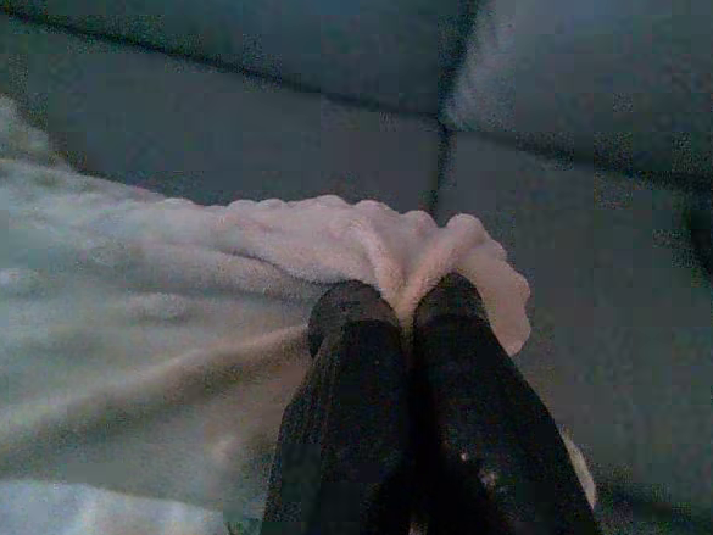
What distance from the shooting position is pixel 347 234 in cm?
10.3

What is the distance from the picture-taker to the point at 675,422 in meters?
0.312

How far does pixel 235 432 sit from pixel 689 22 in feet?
1.482

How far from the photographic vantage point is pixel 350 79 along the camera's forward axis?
450 millimetres

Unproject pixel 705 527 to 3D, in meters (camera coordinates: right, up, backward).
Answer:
(0.204, -0.152, -0.288)

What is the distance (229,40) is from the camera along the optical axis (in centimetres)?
44.0

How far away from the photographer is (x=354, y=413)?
6.0 cm

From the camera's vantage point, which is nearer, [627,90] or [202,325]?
[202,325]

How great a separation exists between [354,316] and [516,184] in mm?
380

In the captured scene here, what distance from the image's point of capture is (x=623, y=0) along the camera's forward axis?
375 millimetres

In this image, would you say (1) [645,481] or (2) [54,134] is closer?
(1) [645,481]

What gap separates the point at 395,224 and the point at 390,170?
0.319m

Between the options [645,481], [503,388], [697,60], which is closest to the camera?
[503,388]

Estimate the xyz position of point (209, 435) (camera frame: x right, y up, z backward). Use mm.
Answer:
(-26, -29, -86)

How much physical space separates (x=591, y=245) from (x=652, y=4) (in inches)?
7.44

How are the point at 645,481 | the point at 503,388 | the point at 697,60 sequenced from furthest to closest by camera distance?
the point at 697,60, the point at 645,481, the point at 503,388

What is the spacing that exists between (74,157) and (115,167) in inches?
1.27

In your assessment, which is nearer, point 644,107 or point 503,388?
point 503,388

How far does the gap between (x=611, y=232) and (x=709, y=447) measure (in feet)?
0.557

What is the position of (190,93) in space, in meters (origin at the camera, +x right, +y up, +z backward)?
(-0.146, 0.153, -0.431)

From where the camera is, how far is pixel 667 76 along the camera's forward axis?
1.285 feet

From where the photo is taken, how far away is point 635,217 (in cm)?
41.2

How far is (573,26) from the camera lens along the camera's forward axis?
391 mm
